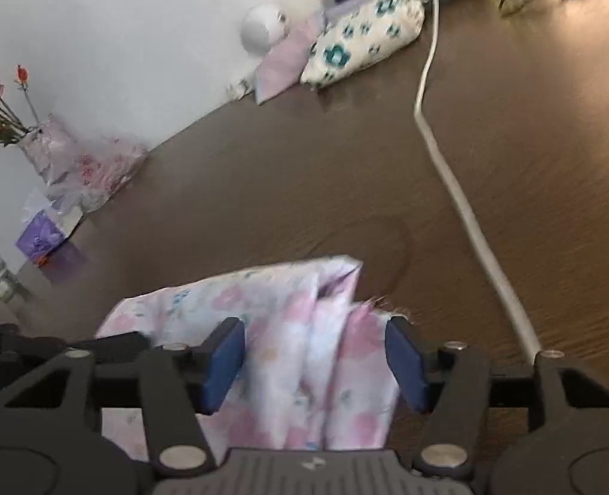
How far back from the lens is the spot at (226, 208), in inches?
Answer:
16.6
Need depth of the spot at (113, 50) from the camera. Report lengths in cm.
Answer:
88.1
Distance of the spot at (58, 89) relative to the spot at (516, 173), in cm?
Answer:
112.5
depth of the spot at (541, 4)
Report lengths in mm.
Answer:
375
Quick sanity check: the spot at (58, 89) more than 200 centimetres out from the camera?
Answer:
no
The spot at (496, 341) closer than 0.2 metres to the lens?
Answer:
yes
